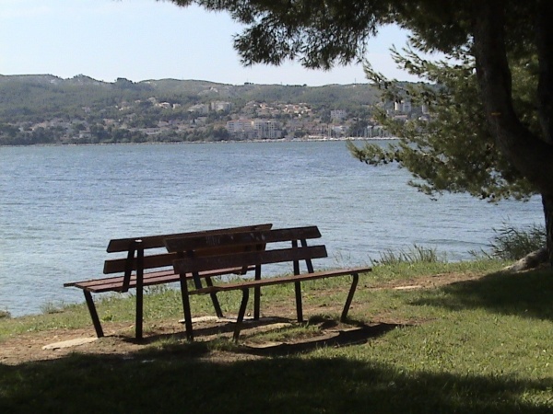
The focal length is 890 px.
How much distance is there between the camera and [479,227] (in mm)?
25500

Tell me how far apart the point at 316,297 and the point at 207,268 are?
10.5 feet

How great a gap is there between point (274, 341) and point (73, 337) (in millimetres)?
2141

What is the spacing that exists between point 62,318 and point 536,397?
20.6ft

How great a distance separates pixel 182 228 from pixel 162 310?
16930mm

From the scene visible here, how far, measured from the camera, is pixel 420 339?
6984 mm

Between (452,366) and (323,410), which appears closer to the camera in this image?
(323,410)

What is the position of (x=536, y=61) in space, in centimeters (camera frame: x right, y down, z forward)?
(357, -200, 1213)

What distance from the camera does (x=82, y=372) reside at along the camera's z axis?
19.1 feet

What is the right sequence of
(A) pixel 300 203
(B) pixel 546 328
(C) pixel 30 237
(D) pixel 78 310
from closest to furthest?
(B) pixel 546 328 < (D) pixel 78 310 < (C) pixel 30 237 < (A) pixel 300 203

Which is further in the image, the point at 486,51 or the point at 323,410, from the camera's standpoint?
the point at 486,51

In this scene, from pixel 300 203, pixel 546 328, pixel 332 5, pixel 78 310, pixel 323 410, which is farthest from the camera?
pixel 300 203

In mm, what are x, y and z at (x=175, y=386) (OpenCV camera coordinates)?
(-619, 1105, 5434)

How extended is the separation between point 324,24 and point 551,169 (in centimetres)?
298

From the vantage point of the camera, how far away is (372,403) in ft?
16.6

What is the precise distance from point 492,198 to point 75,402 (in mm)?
10417

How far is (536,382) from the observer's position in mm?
5586

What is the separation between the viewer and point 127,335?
7.79 meters

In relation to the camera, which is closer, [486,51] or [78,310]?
[486,51]

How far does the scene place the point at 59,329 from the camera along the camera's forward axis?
8.86 meters

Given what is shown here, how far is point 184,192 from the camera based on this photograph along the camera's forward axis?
4281 centimetres

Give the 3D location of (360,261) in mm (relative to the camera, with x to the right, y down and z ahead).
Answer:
(1788, 1163, 18781)

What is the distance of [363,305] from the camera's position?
9.01m
